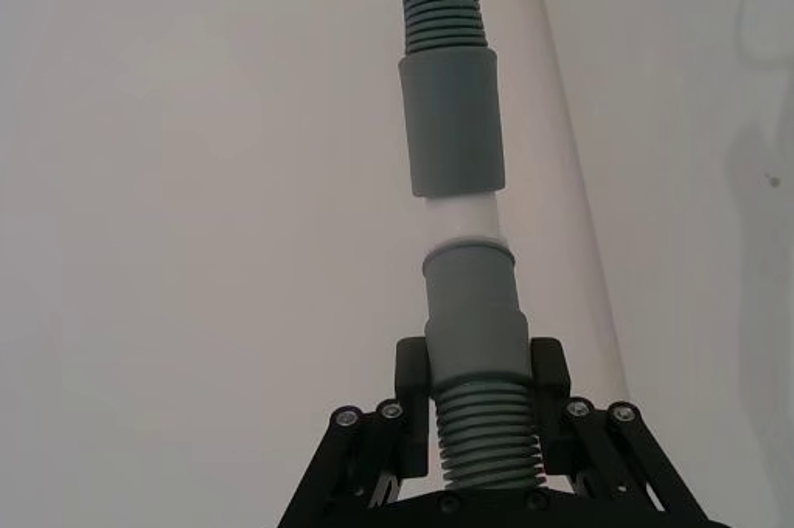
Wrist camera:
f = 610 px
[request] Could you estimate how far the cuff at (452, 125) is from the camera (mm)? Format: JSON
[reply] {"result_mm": 166}
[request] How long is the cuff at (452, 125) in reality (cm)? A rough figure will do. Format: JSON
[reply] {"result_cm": 4}
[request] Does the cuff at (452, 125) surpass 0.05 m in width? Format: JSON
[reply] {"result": false}
